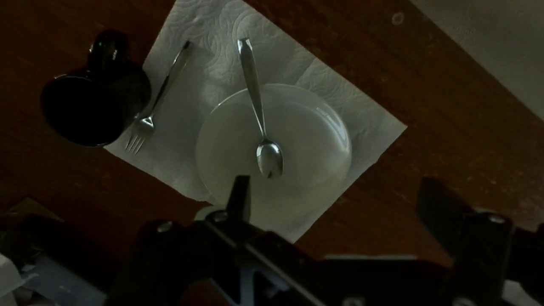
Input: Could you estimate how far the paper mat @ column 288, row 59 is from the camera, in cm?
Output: ~40.0 centimeters.
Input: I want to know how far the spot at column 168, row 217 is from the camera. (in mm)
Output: ~520 millimeters.
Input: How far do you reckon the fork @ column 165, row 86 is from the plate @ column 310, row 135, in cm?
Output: ~20.4 centimeters.
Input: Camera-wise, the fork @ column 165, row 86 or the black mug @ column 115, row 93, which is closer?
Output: The black mug.
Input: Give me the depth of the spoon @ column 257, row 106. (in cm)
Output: ~39.9 centimeters.
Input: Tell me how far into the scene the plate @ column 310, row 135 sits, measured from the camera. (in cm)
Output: ~43.3 centimeters.
